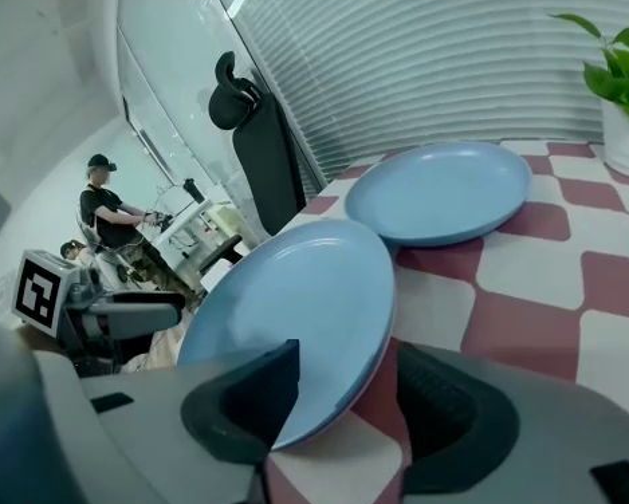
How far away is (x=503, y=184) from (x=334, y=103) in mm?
480

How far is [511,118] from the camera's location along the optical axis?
235mm

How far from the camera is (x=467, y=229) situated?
0.148 metres

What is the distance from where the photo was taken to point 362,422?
11.7 centimetres

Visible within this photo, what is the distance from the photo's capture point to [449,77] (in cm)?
26.3

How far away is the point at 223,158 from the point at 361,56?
97.7cm

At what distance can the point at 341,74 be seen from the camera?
15.72 inches

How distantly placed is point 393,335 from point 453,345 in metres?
0.049

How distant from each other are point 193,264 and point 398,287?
273.3 centimetres

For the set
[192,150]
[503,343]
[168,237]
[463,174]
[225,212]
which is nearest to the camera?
[503,343]

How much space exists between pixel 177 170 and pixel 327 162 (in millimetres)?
2027

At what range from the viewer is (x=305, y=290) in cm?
19.0

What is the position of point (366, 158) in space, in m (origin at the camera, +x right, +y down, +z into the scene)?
(0.136, -0.250, 0.495)

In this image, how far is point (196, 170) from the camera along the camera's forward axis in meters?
1.491

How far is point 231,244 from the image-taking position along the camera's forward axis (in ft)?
3.008

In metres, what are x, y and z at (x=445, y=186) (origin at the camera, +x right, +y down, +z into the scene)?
(0.187, -0.093, 0.244)

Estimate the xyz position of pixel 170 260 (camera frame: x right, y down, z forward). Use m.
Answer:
(-1.827, 0.124, 2.345)

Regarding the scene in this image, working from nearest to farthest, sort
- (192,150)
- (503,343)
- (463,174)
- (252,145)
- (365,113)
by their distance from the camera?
(503,343), (463,174), (365,113), (252,145), (192,150)

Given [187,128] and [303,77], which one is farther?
[187,128]

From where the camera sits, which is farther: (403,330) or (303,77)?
(303,77)

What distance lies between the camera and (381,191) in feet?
1.017

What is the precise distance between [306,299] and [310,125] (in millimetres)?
608
